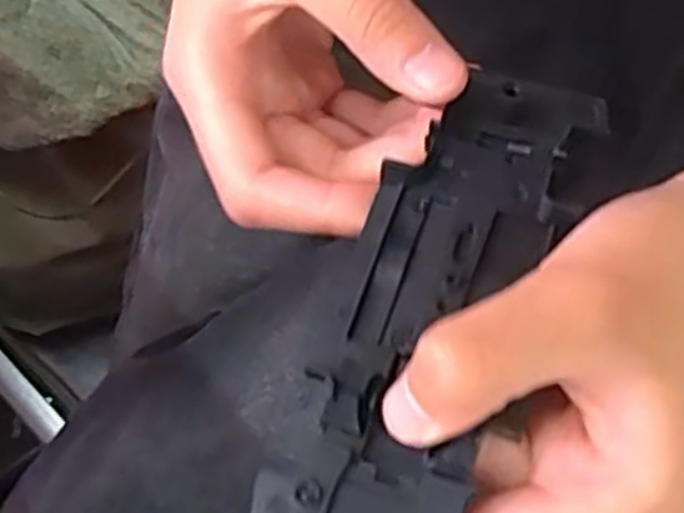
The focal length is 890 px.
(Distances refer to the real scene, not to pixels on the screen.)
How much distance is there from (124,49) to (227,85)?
427mm

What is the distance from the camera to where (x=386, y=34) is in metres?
0.211

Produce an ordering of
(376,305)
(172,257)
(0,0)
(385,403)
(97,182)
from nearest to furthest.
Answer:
(385,403), (376,305), (172,257), (0,0), (97,182)

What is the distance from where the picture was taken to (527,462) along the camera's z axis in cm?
19.0

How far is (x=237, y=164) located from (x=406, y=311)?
0.183 feet

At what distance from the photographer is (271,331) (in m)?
0.403

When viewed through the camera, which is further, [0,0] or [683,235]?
[0,0]

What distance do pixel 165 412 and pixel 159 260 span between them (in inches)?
3.73

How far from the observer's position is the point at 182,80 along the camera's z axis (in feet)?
0.747

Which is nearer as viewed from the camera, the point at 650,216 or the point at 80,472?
the point at 650,216

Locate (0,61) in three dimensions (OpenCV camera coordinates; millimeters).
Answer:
(-224, -128, 584)

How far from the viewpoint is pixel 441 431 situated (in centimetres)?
17.4

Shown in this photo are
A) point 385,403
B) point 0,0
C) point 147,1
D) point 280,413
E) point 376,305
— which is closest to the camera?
point 385,403

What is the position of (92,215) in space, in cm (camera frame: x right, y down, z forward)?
(-20.4, -3.4, 72.4)

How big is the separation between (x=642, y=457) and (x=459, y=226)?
65mm

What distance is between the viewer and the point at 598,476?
176 mm

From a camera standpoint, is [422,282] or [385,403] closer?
[385,403]

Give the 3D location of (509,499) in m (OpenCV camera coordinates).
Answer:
(0.034, 0.049, 0.179)

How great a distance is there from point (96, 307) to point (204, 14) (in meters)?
0.694

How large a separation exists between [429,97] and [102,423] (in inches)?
10.50

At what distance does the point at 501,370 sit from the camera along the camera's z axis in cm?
16.4

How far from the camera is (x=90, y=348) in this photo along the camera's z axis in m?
1.001

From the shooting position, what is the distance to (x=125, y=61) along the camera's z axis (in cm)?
61.6
